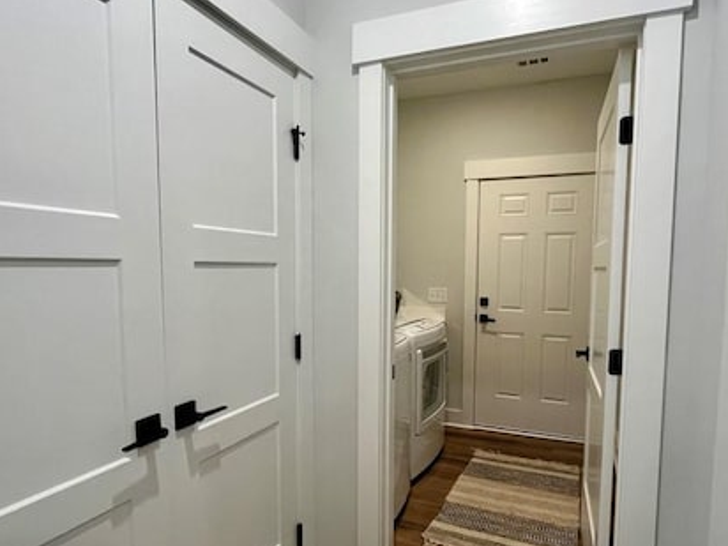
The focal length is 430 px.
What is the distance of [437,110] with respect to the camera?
12.0 ft

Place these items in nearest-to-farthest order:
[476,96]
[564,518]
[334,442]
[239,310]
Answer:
[239,310], [334,442], [564,518], [476,96]

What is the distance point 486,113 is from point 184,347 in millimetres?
3073

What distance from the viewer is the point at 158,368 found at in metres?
1.16

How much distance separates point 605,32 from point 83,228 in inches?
60.5

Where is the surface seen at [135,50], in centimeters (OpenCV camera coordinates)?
(-54, -53, 113)

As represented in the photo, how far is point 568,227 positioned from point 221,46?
2787 mm

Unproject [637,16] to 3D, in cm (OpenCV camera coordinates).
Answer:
(80, -74, 127)

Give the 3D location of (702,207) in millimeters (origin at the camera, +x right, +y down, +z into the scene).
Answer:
(981, -184, 1202)

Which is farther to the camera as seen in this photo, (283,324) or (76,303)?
(283,324)

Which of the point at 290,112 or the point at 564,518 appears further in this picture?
the point at 564,518

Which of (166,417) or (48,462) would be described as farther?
(166,417)

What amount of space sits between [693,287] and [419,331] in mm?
1802

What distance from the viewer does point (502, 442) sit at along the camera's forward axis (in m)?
3.25

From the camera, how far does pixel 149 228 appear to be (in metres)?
1.14

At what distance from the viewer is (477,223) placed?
3.57m

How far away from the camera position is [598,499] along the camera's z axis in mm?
1495

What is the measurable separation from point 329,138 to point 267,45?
37 cm

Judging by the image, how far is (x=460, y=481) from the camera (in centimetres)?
266

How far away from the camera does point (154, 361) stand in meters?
1.15

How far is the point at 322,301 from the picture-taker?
176 cm

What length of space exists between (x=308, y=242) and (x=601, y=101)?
2648 millimetres

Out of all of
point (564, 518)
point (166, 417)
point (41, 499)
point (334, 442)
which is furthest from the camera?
point (564, 518)
